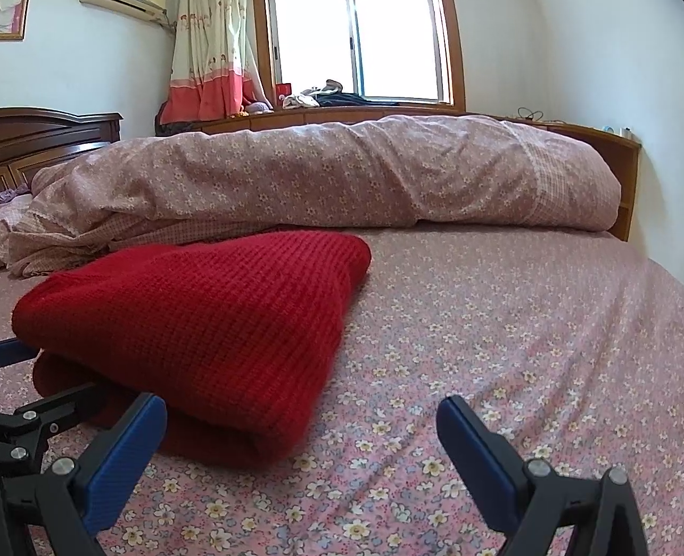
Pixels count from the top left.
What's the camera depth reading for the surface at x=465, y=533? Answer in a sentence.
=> The depth is 4 in.
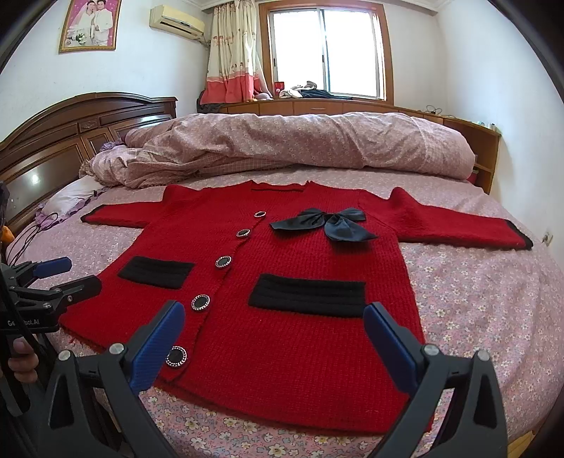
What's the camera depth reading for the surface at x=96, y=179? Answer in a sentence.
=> The depth is 31 in.
